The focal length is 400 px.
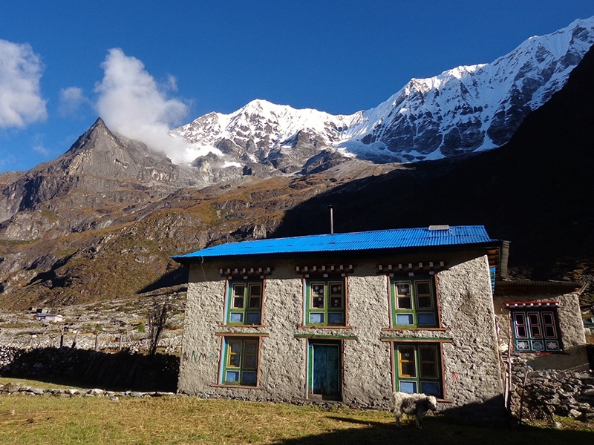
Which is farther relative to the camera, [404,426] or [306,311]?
[306,311]

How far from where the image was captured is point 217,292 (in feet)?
72.9

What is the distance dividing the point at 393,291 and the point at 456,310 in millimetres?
2897

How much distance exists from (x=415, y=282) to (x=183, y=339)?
12.7 m

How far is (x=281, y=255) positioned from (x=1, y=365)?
24003mm

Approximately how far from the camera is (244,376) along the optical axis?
806 inches

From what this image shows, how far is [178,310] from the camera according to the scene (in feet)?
242

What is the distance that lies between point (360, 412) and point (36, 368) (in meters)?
23.5

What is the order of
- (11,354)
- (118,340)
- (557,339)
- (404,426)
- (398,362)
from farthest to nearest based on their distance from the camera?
1. (118,340)
2. (11,354)
3. (557,339)
4. (398,362)
5. (404,426)

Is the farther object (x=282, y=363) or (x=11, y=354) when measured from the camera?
(x=11, y=354)

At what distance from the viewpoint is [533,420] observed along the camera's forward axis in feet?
53.1

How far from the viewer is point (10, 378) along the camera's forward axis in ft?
89.6

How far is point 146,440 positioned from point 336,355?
9.47 m

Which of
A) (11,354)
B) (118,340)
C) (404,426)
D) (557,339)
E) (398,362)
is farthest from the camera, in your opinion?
(118,340)

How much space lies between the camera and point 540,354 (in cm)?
2412

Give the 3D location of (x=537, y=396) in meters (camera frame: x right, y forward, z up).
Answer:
(10.00, 16.77, -7.23)

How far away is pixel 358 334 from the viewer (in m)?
19.1

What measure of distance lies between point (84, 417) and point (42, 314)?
74.9 meters

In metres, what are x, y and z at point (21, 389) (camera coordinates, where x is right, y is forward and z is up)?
(-13.96, 20.50, -8.46)

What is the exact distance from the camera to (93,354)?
27.5 m

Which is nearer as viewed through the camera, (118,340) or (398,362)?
(398,362)

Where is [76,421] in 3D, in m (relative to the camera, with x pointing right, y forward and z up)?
(-7.78, 14.27, -7.04)

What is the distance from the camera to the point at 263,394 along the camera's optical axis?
19.8 m
